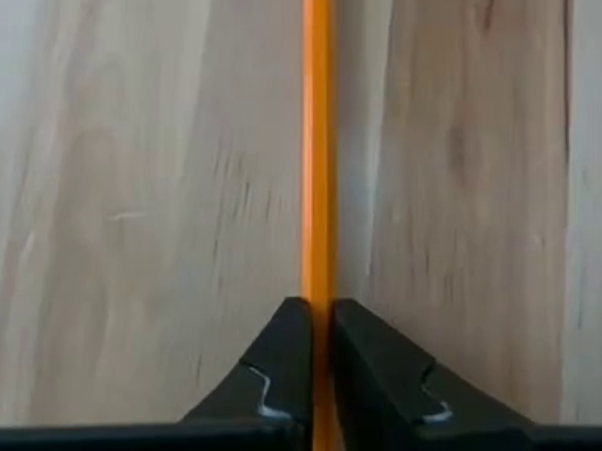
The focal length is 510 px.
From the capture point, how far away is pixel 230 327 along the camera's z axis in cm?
10.9

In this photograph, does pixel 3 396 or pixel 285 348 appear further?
pixel 3 396

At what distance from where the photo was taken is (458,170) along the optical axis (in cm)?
11.6

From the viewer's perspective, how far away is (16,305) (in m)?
0.108

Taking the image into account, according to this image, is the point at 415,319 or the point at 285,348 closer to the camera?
the point at 285,348

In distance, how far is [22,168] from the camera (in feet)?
0.371

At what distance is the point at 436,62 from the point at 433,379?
3.12 inches

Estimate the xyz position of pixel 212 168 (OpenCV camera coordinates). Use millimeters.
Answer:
(-20, -13, 114)

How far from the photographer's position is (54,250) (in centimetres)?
11.0

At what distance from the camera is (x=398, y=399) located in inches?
2.51

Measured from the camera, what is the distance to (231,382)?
0.217 feet

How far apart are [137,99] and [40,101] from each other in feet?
0.074

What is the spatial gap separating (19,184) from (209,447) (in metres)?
0.100

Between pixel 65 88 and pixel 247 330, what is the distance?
2.74 inches

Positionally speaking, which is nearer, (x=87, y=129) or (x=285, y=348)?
(x=285, y=348)

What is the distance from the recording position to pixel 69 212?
112mm

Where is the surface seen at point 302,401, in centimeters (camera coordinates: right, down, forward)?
(0.0, 2.2, 6.3)

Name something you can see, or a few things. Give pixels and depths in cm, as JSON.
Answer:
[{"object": "pencil", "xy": [318, 137], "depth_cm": 11.3}]
